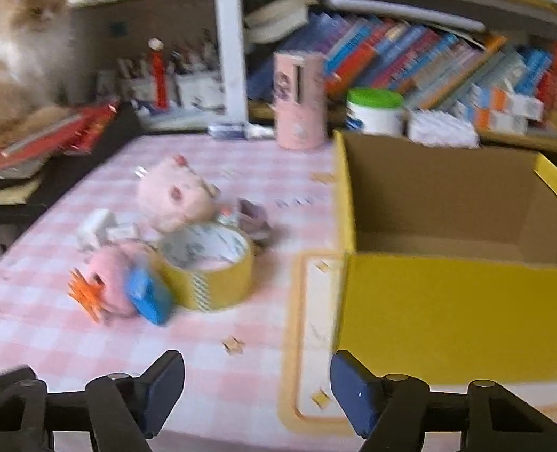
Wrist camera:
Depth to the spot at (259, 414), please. It's about 25.0 cm away.
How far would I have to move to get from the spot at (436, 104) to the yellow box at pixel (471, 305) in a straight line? Approximately 62.6 cm.
